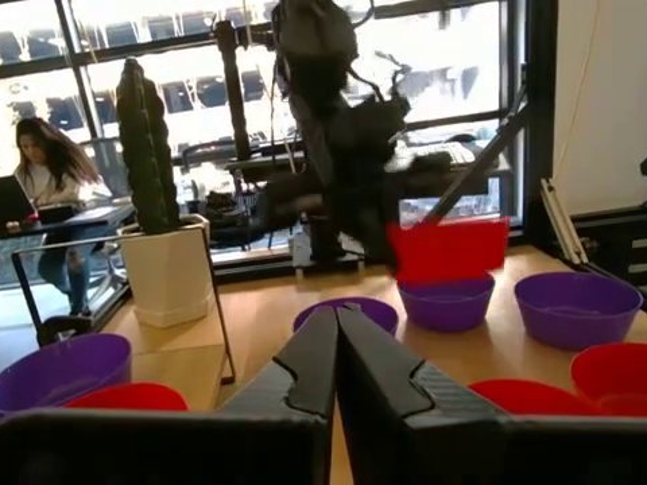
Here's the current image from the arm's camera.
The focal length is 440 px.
[request] Who's farther from the camera here, the surface at (363, 310) or the surface at (453, 49)?
(A) the surface at (363, 310) (B) the surface at (453, 49)
[reply] B
[request] The surface at (581, 383) and the surface at (55, 59): which is further from the camera?
(A) the surface at (581, 383) (B) the surface at (55, 59)
[reply] B
[request] Range to the surface at (608, 77)?
(A) 731 millimeters (B) 1494 millimeters (C) 358 millimeters (D) 3051 millimeters
[reply] A
[request] how much farther is the surface at (177, 84) compared to the surface at (438, 189)
(A) 608 millimeters (B) 2601 millimeters (C) 1257 millimeters
[reply] B
[request] What distance separates the surface at (55, 59) from the surface at (453, 49)?
(A) 12796 millimeters (B) 2744 millimeters (C) 27631 millimeters (D) 5926 millimeters
[reply] B
